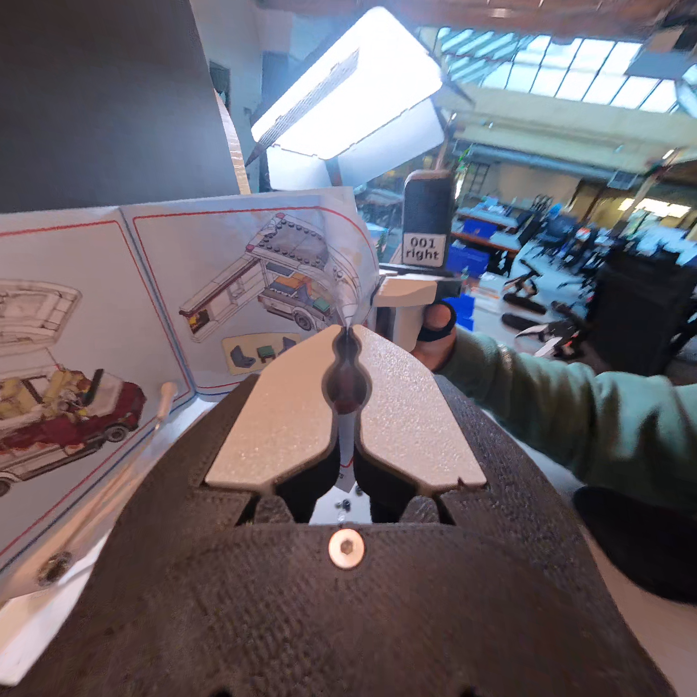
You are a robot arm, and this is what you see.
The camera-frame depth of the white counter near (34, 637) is 207 millimetres.
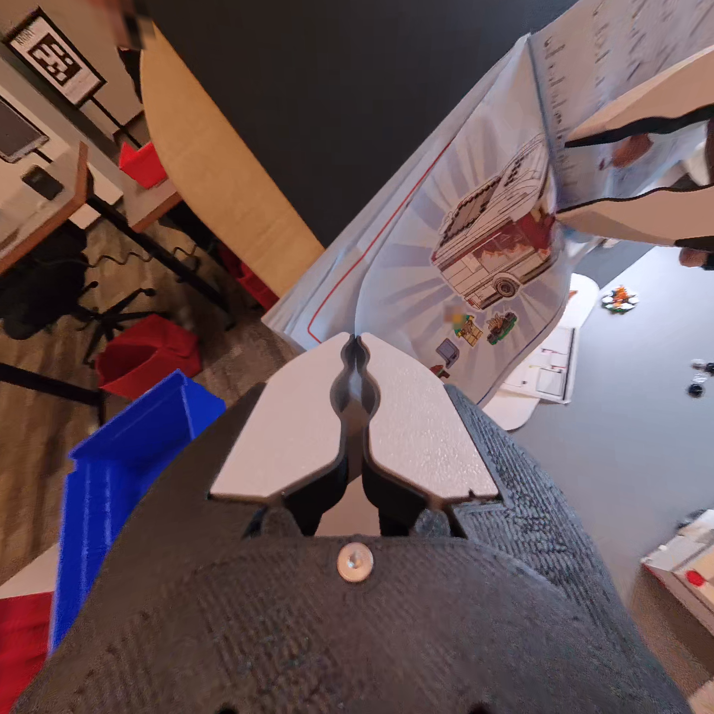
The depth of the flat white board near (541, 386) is 336 millimetres.
